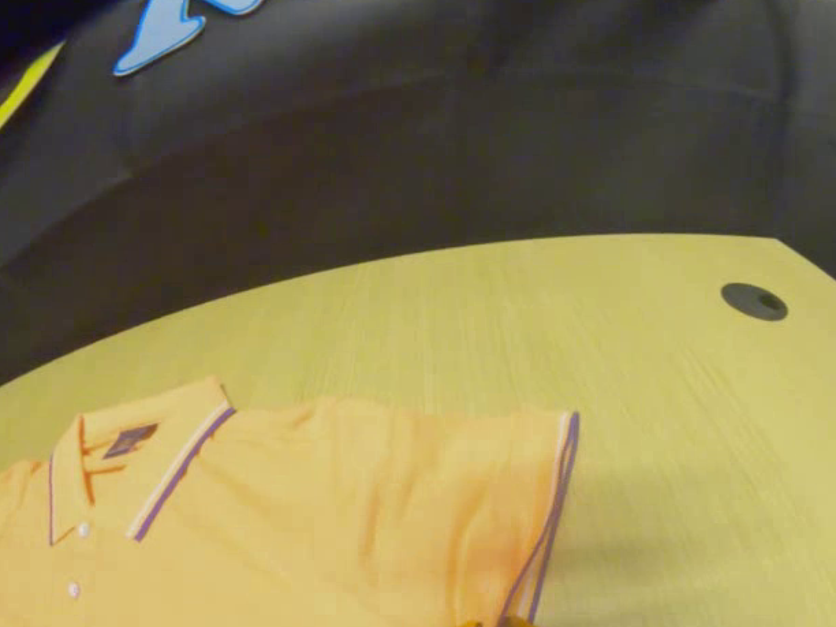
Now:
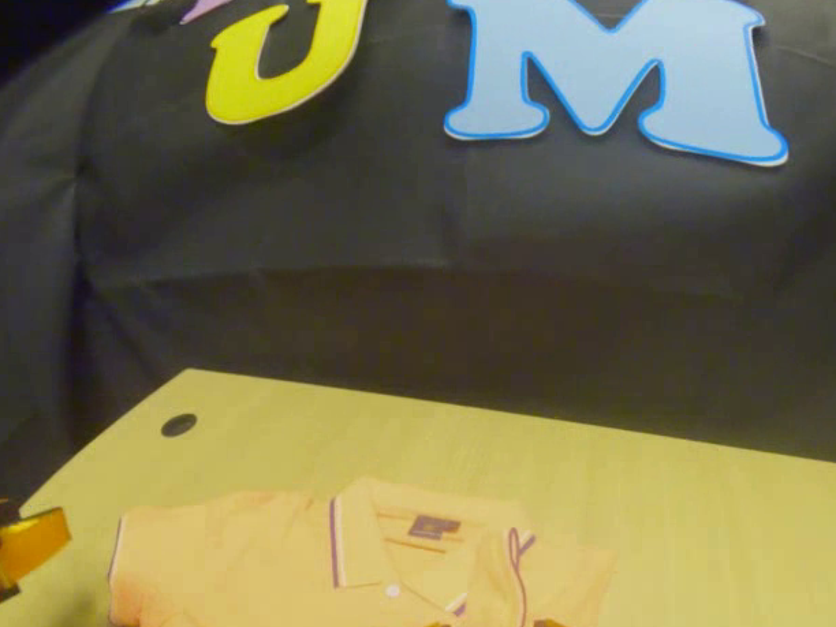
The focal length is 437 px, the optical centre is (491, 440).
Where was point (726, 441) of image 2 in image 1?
[512, 245]
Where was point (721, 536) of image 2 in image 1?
[506, 336]
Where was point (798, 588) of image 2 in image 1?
[659, 377]
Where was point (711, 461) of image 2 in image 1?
[488, 264]
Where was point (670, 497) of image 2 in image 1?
[423, 314]
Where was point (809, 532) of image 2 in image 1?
[657, 307]
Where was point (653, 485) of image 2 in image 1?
[400, 307]
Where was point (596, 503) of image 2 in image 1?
[317, 349]
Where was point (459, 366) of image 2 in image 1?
[174, 270]
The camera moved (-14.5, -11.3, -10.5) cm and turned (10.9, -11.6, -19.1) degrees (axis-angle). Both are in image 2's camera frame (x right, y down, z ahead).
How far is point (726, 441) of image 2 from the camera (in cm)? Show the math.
Same point in image 1: (512, 245)
Lens distortion: too large to triangulate
Depth by eye ≈ 51.3 cm
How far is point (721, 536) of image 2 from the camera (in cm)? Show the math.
Same point in image 1: (506, 336)
Lens distortion: too large to triangulate
Depth by eye ≈ 37.6 cm
